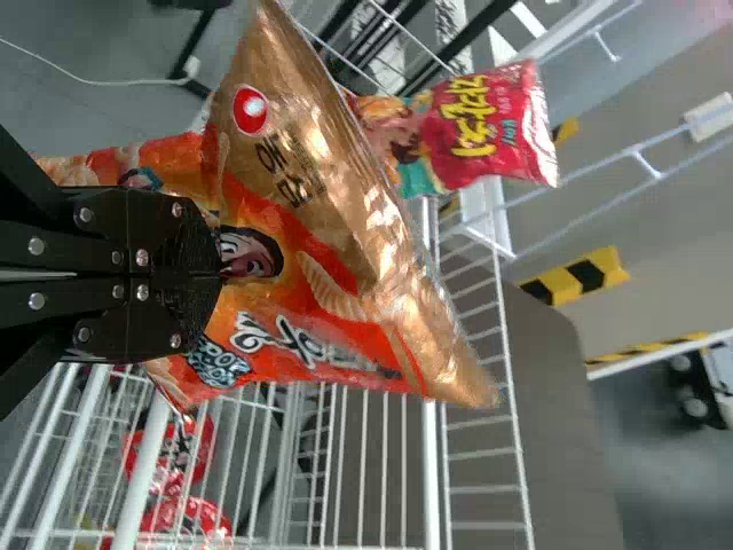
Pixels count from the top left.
Prompt: please estimate depth for the surface at <699, 195>
A. 91.1cm
B. 128.8cm
C. 64.4cm
Response: B.

Prompt: Give the depth of the surface at <604, 273> relative to the camera.
A. 212.3cm
B. 143.7cm
Response: B.

Prompt: How do the surface at <513, 150> and the surface at <647, 296> compare, which is closer to the camera?
A. the surface at <647, 296>
B. the surface at <513, 150>
Response: B.

Prompt: Which one is more in the foreground, the surface at <559, 323> or the surface at <485, 448>?
A. the surface at <485, 448>
B. the surface at <559, 323>
Response: A.

